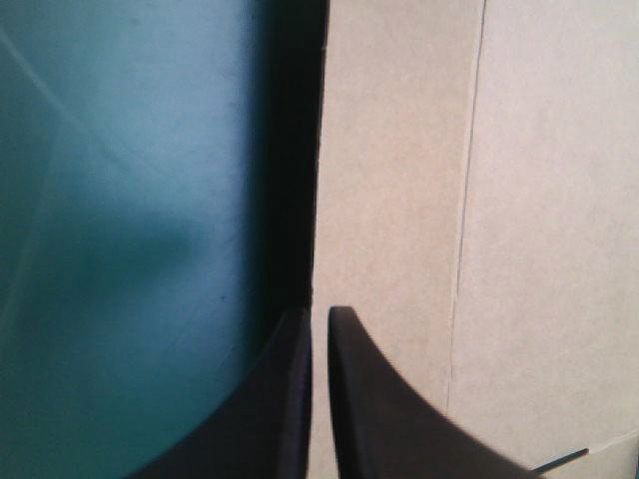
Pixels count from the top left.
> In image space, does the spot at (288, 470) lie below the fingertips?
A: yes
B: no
A
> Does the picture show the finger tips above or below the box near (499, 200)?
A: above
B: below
B
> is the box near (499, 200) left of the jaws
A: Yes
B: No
B
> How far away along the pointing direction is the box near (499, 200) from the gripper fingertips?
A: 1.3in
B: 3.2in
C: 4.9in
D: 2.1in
C
